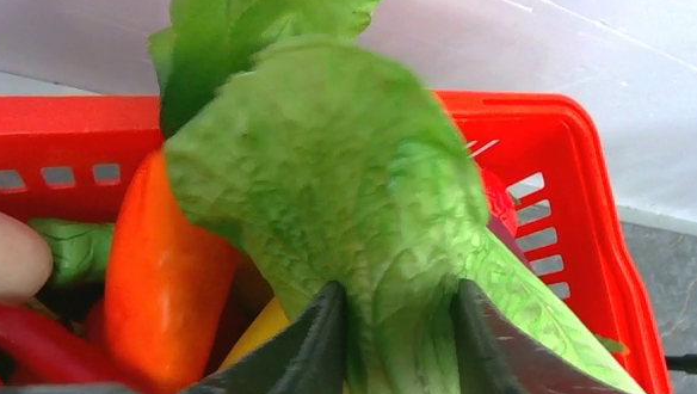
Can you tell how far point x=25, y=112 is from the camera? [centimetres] 17.2 cm
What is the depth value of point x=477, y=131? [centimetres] 25.6 cm
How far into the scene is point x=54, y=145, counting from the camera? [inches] 7.0 in
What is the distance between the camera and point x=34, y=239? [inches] 7.8 in
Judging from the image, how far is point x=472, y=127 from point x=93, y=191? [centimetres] 16.4 cm
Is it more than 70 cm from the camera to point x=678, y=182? no
